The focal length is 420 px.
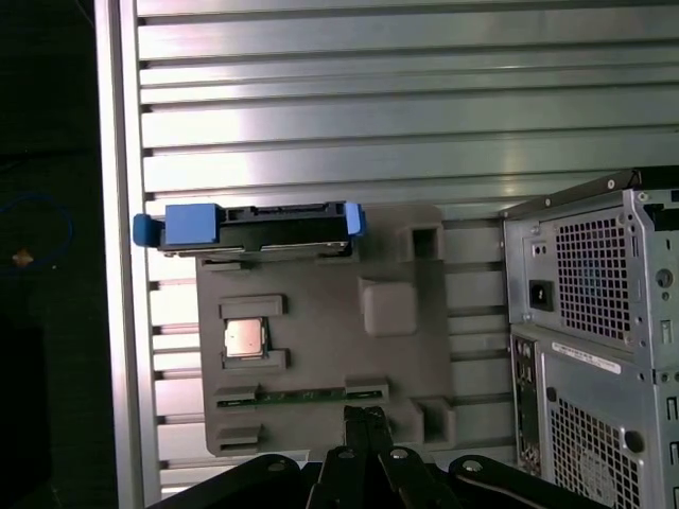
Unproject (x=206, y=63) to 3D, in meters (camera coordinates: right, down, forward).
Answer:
(-0.120, -0.176, 0.374)

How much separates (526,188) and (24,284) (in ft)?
4.317

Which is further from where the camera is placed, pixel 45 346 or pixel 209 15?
pixel 45 346

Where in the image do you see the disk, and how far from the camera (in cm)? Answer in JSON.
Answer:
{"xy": [248, 227], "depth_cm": 21.8}

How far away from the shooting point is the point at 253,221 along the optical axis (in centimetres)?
21.9

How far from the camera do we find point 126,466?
366mm

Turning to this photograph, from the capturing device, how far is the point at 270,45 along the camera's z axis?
374 millimetres

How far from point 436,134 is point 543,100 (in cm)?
10.5

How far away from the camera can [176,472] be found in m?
0.367

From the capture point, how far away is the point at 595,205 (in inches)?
10.07

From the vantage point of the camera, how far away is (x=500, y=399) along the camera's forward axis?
37.5cm

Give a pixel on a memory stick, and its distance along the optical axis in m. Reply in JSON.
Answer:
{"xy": [298, 396], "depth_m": 0.356}

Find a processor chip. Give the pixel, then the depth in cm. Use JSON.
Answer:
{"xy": [244, 339], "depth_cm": 35.4}

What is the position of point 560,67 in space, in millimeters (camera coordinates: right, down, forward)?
(203, -176, 381)

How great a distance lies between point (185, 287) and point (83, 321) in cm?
99.2

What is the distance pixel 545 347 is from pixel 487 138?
0.622ft

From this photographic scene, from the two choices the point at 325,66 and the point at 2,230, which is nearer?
the point at 325,66

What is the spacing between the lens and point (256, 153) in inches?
14.69

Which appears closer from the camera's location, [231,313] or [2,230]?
[231,313]

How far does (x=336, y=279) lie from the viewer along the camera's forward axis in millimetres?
366

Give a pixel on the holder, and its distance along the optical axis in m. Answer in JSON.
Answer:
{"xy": [317, 350], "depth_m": 0.365}
